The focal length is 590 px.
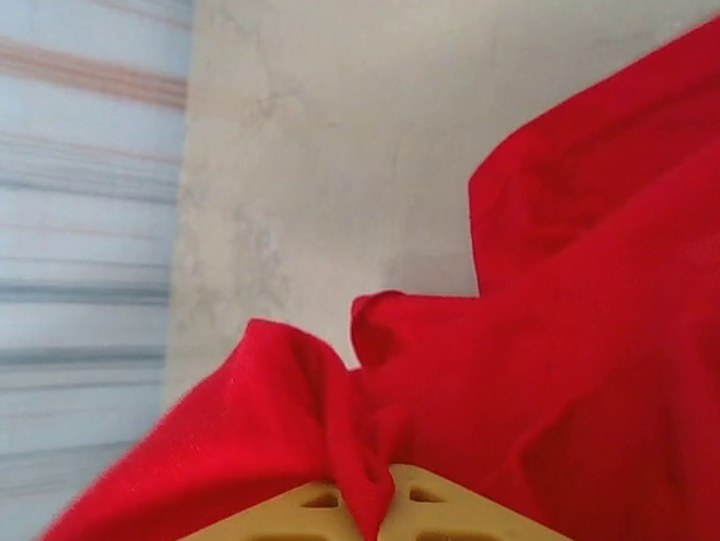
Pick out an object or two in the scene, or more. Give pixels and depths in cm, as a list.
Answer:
- t-shirt [645, 303]: 16.4 cm

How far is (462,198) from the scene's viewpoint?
0.846ft

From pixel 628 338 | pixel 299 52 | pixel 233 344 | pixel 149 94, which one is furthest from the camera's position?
pixel 149 94

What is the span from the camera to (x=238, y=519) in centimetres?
7.4

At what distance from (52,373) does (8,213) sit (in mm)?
175

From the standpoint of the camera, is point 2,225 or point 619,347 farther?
point 2,225

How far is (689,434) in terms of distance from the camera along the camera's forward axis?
14.9 centimetres

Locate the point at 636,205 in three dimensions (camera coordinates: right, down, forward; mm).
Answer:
(83, -19, 174)

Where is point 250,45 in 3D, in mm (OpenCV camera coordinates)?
(-86, -176, 463)

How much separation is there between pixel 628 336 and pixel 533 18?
0.439ft

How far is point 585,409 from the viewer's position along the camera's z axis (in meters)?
0.167

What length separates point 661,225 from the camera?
0.544 feet

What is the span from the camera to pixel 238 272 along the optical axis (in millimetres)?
467

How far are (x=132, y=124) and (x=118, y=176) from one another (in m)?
0.058

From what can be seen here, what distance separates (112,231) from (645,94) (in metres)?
0.578

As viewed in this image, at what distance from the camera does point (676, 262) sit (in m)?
0.161

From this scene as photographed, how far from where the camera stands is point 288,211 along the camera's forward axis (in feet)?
1.306

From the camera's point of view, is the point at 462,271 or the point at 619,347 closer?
the point at 619,347
